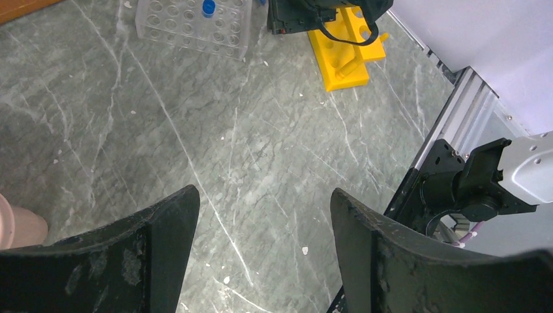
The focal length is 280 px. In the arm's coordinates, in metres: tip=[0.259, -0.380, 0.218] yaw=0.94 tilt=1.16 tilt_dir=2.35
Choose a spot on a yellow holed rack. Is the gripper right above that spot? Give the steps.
Yellow holed rack: at (342, 58)
Spot straight below the gripper: (211, 211)
Gap right in the picture ≈ 0.169 m
Gap up in the picture ≈ 0.224 m
Picture right, in the arm's axes = (cos(yaw), sin(yaw)) = (cos(0.94), sin(0.94)) = (0.590, 0.808)
Picture up, in the arm's axes = (-sin(yaw), cos(yaw)) = (-0.808, 0.590)
Move = gap right * picture right + gap up * picture up = 0.169 * (0.590, 0.808) + 0.224 * (-0.808, 0.590) = (-0.081, 0.269) m
Goal = tip + move = (0.259, -0.380) + (-0.081, 0.269) = (0.178, -0.111) m
Length of the move = sqrt((-0.081)^2 + 0.269^2) = 0.281 m
Lined up (within 0.02 m)? 0.281 >= 0.02, so no
